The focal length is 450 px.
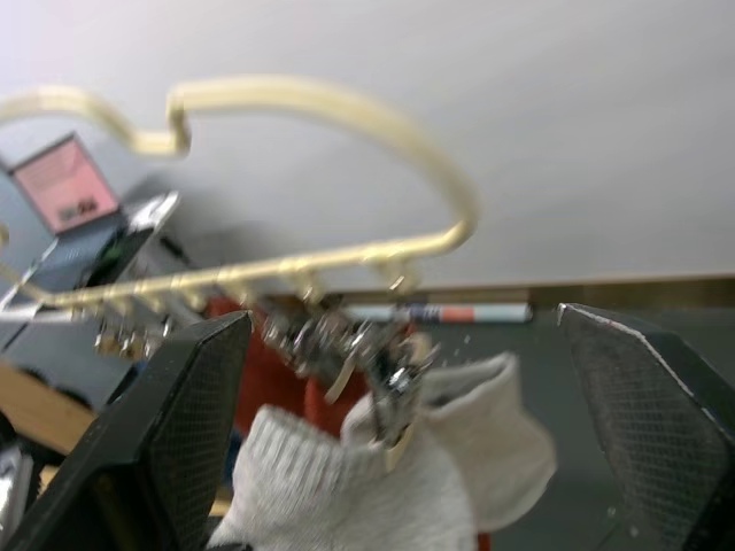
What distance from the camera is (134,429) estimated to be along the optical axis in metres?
0.061

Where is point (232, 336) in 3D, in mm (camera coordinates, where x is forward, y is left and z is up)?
(93, 28, -13)

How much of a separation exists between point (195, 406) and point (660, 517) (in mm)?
77

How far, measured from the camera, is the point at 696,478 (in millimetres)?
65

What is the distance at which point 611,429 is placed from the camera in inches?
3.38

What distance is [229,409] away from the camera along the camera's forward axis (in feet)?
0.292

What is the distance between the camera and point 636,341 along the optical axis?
7.8 cm

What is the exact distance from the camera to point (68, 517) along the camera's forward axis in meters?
0.055

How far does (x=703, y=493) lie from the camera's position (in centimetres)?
6.4

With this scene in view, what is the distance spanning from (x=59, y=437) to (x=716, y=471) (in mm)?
736

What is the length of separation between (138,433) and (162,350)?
1.9 cm

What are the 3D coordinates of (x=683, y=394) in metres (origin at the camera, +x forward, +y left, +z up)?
(0.066, -0.046, -0.018)

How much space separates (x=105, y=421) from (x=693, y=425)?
0.084m

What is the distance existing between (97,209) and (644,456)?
1.361 meters

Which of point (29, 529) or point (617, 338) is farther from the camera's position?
point (617, 338)

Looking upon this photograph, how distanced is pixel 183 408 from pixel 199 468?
0.50 inches

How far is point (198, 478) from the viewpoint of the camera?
0.073m

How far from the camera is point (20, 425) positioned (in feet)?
1.845

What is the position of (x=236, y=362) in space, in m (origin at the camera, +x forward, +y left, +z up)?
(0.094, 0.027, -0.019)
